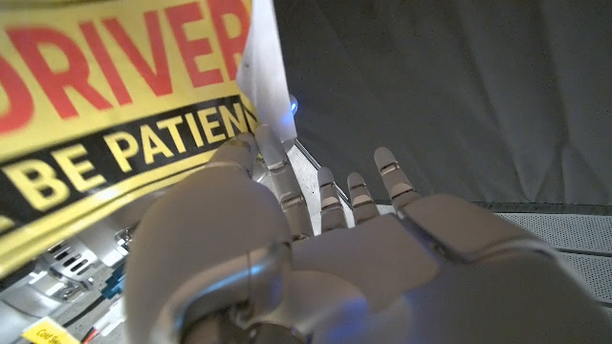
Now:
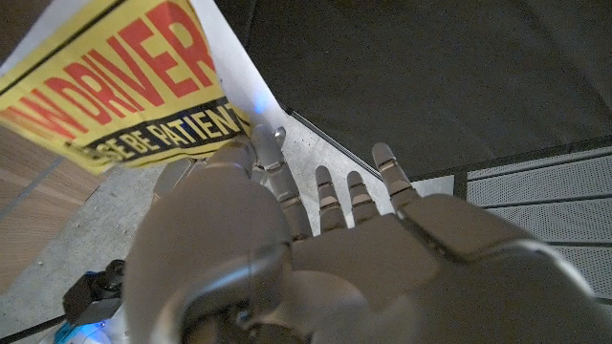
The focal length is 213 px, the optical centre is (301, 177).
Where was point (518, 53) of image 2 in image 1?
[480, 121]
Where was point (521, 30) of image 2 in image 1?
[487, 103]
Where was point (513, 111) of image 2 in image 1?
[466, 166]
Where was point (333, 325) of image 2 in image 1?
moved
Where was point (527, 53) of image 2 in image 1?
[486, 124]
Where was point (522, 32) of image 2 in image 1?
[487, 106]
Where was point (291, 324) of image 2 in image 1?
moved
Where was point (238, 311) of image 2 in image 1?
on the gripper
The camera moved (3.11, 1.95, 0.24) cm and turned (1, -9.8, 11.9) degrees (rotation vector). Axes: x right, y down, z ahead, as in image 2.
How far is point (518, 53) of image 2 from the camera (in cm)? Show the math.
Match in image 1: (480, 121)
Lens distortion: small, but non-square pixels can throw off triangulation
Depth by eye ≈ 38.7 cm
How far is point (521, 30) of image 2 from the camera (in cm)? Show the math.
Match in image 1: (487, 103)
Lens distortion: small, but non-square pixels can throw off triangulation
Depth by eye ≈ 36.2 cm
